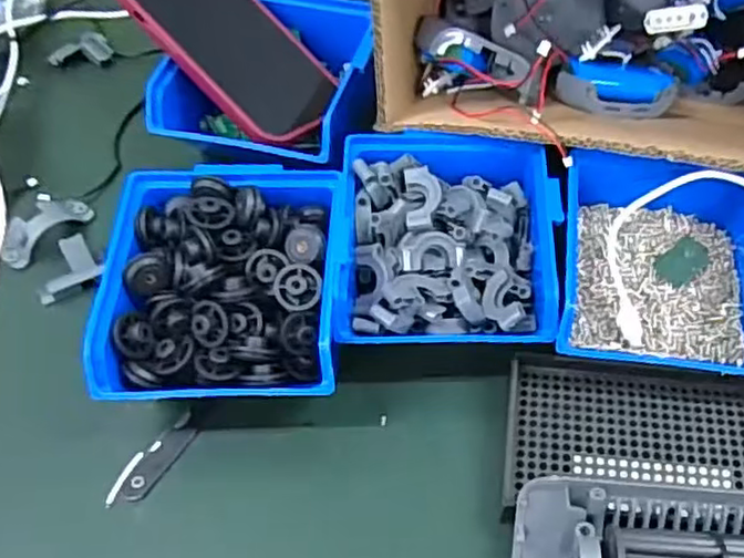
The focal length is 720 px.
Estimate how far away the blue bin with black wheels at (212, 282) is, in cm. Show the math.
Opposite edges: (99, 284), (334, 282)
Actual span ≈ 12.7 cm
Apparent span = √((334 - 99)² + (284 - 282)²) = 235 px
Distance from the camera = focal length · actual span / apparent span = 720 · 12.7 / 235 = 38.9 cm
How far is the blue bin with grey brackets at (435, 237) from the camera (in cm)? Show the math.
Opposite edges: (340, 268), (557, 268)
Actual span ≈ 12.3 cm
Apparent span = 557 - 340 = 217 px
Distance from the camera = focal length · actual span / apparent span = 720 · 12.3 / 217 = 40.8 cm
